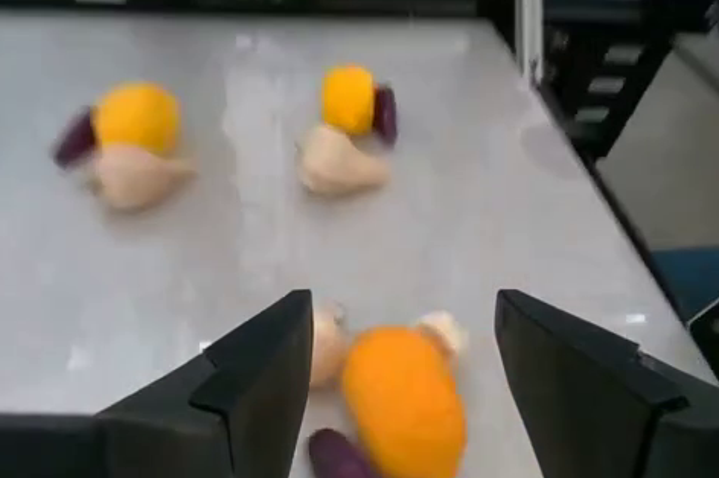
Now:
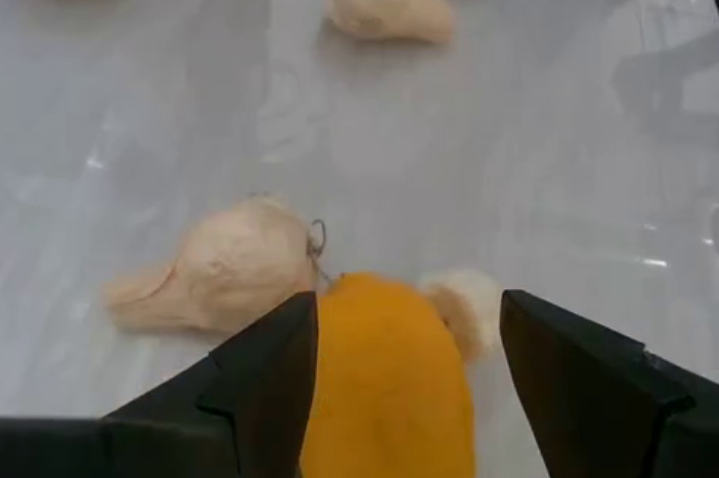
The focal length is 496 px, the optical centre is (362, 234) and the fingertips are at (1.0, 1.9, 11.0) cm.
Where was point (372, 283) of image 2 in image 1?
[379, 331]
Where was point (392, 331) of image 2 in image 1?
[395, 358]
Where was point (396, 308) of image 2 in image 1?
[397, 344]
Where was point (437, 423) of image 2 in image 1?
[437, 419]
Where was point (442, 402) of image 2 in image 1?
[439, 403]
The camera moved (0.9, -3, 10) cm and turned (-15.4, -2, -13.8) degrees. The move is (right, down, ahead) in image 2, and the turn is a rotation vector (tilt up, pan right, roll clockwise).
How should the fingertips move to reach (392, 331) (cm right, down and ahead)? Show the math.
Same point in image 1: (395, 358)
Lens distortion: small
Without the rotation = (395, 358) rotated by (15.4, 2, 13.8) degrees = (397, 230)
Disparity in y = 230 - 331 = -101 px
Pixels from centre = 230 - 234 = -4 px
Depth = (focal length × move down - pixels from centre × move ahead) / disparity = (496 × (-3) - (-4) × 10) / (-101) = (-1488 - (-40)) / (-101) = -1448 / (-101) = 14.3 cm
Right of the camera = (x - centre x) × depth / focal length = (392 - 362) × 14.3 / 496 = 0.9 cm
Down from the camera = (y - centre y) × depth / focal length = (331 - 234) × 14.3 / 496 = 2.8 cm
From the fingertips = (right, down, depth) - fingertips = (0.9, 2.8, 14.3) - (1.0, 1.9, 11.0) = (-0.1, 0.9, 3.3) cm
Is that point where the fingertips would close? no
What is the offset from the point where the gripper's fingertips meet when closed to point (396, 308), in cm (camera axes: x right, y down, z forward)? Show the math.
Same point in image 1: (397, 344)
Lens distortion: small
Without the rotation = (397, 344) rotated by (15.4, 2, 13.8) degrees = (402, 217)
Disparity in y = 217 - 308 = -91 px
Pixels from centre = 217 - 234 = -17 px
Depth = (focal length × move down - pixels from centre × move ahead) / disparity = (496 × (-3) - (-17) × 10) / (-91) = (-1488 - (-170)) / (-91) = -1318 / (-91) = 14.5 cm
Right of the camera = (x - centre x) × depth / focal length = (396 - 362) × 14.5 / 496 = 1.0 cm
Down from the camera = (y - centre y) × depth / focal length = (308 - 234) × 14.5 / 496 = 2.2 cm
From the fingertips = (right, down, depth) - fingertips = (1.0, 2.2, 14.5) - (1.0, 1.9, 11.0) = (0.0, 0.3, 3.5) cm
Is that point where the fingertips would close? no
